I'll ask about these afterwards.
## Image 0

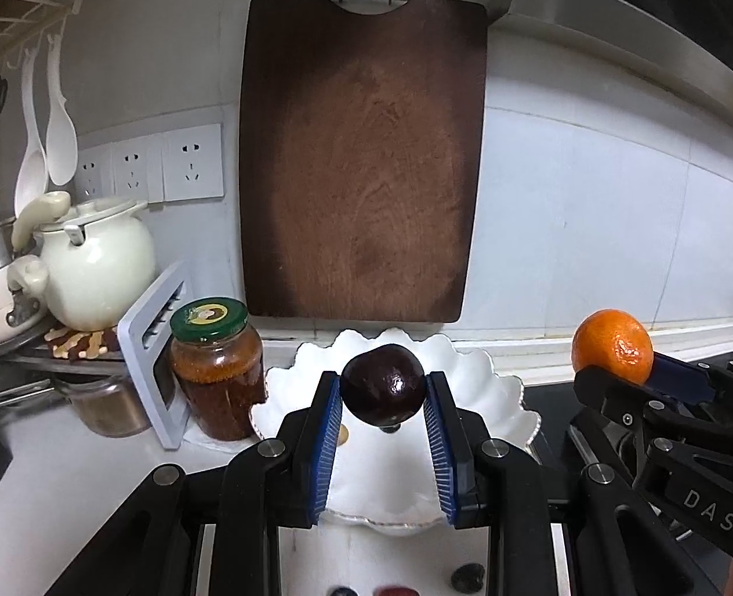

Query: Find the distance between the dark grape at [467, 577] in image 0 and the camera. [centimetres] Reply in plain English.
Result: 20.9 centimetres from the camera.
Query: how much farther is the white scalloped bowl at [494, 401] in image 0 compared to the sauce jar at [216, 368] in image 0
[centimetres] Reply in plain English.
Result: 6.4 centimetres farther.
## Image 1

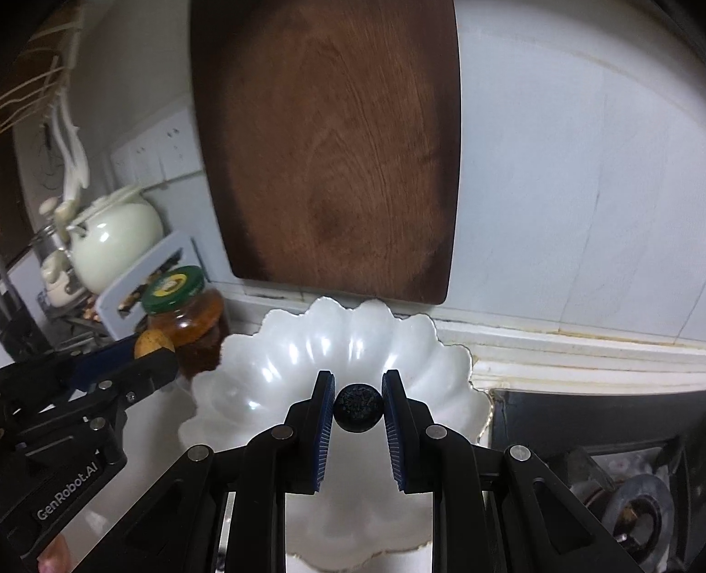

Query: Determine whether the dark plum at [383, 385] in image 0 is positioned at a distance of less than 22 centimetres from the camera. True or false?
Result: True.
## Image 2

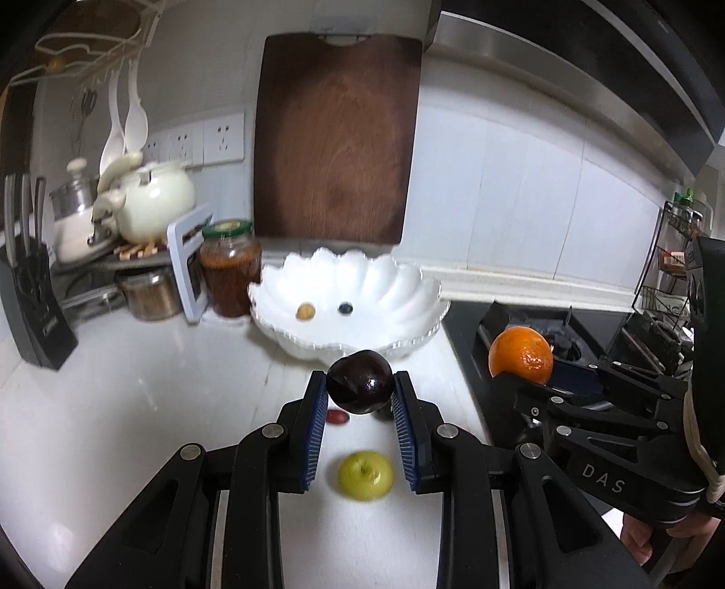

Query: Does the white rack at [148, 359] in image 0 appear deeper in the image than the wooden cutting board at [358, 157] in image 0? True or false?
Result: False.
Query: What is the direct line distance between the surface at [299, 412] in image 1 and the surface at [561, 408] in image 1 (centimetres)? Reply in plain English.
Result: Estimated: 31.3 centimetres.
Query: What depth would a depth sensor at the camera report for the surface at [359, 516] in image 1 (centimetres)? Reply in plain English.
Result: I'd say 18.5 centimetres.
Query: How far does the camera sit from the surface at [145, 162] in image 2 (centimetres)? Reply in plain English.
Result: I'd say 39.6 centimetres.
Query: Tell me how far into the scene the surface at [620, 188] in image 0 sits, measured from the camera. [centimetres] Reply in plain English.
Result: Around 39.8 centimetres.
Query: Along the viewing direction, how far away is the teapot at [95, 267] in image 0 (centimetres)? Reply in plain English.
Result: The depth is 28.5 centimetres.
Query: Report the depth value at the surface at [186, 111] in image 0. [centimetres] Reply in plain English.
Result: 35.1 centimetres, roughly.
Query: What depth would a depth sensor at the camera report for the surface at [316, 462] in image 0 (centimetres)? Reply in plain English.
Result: Around 7.5 centimetres.
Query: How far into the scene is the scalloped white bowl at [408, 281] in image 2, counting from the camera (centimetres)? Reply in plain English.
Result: Its depth is about 47.9 centimetres.
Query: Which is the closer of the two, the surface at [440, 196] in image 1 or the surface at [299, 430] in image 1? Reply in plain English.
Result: Should be the surface at [299, 430] in image 1.
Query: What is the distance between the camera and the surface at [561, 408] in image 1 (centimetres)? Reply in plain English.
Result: That's 23.8 centimetres.
